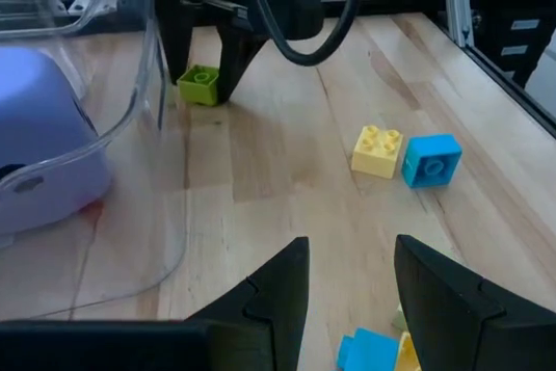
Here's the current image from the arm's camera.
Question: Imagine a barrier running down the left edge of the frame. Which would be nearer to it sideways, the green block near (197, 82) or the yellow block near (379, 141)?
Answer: the green block

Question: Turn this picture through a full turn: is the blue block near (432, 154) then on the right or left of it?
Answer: right

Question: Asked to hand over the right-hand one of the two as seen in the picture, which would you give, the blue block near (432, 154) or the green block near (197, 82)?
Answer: the blue block

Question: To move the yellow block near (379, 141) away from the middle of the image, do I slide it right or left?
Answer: right

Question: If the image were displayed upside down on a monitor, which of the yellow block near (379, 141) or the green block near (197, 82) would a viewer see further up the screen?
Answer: the yellow block

